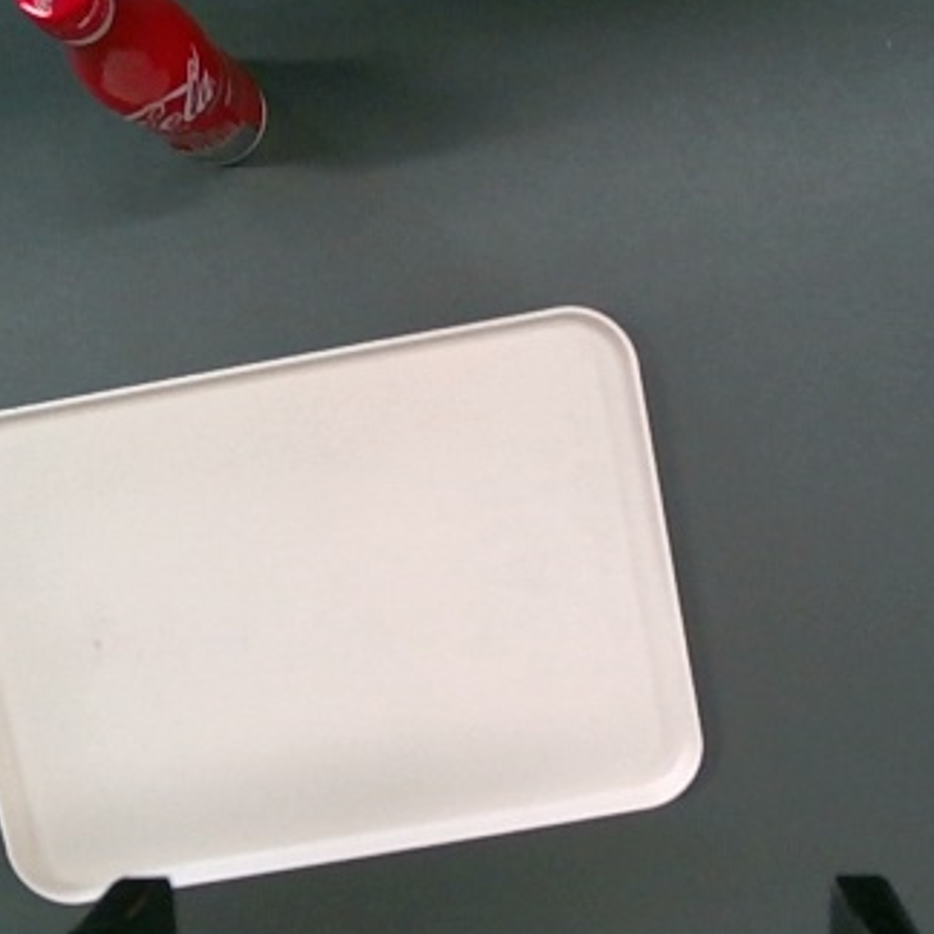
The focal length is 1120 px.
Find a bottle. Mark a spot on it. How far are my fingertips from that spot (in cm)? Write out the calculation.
Where the fingertips would meet: at (491, 896), depth ≈ 15.5 cm
Bottle: at (139, 53), depth ≈ 43.3 cm
Ahead = object depth − fingertip depth = 43.3 − 15.5 = 27.8 cm
Right of the fingertips ≈ -15.6 cm
Down from the fingertips ≈ -23.5 cm
Straight-line distance = √(ahead² + right² + down²) = √(27.8² + (-15.6)² + (-23.5)²) = 39.6 cm
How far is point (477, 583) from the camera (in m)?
0.583
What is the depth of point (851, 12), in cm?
55.5
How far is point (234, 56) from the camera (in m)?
0.555
